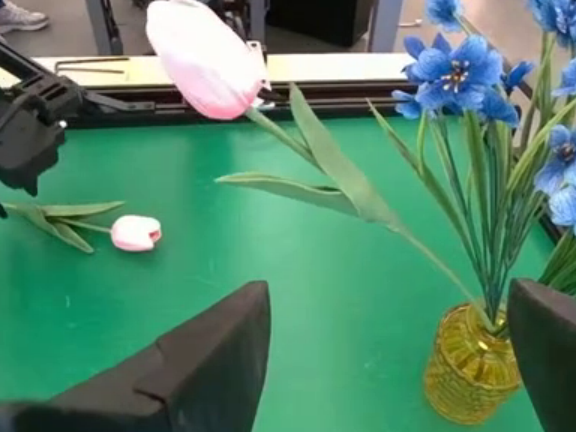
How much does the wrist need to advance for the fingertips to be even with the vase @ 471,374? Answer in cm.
Still 17.7 cm.
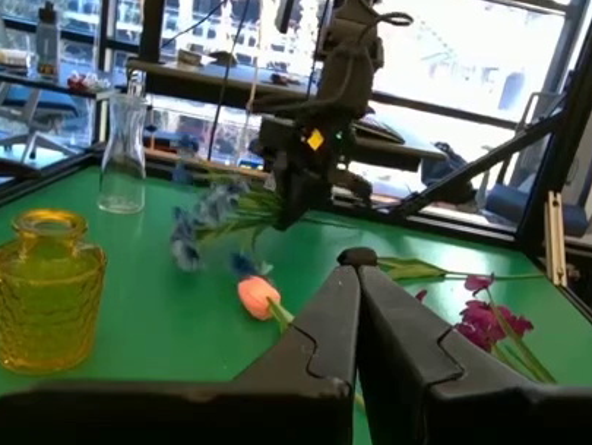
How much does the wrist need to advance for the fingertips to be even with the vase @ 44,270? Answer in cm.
Still 17.2 cm.
